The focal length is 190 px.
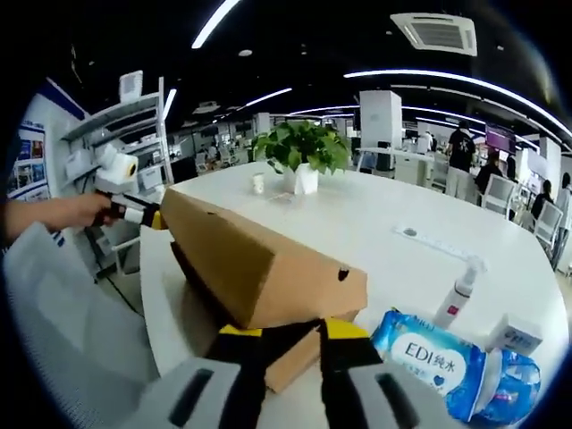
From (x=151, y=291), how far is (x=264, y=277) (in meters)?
0.38

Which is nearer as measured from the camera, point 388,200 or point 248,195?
point 388,200

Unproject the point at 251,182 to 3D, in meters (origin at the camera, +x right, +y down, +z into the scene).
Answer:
(-0.231, -0.258, 0.992)

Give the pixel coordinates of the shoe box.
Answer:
(287,362)

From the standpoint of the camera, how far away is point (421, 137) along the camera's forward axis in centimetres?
380.1

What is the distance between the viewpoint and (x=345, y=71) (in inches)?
119.46

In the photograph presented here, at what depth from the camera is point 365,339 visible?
0.262 ft

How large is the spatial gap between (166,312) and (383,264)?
0.42 meters

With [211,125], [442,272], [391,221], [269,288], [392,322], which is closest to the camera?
[269,288]

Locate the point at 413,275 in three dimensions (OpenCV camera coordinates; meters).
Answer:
(0.228, 0.087, 0.301)

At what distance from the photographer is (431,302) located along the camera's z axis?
238mm

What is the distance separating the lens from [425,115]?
4.08 metres

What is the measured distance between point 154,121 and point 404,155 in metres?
4.14

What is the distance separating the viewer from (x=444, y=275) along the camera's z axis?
0.28m

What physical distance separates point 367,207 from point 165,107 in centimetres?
514.4

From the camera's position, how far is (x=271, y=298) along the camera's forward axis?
0.266 ft

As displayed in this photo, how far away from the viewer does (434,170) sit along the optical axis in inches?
87.69

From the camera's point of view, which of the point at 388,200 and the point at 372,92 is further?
the point at 372,92
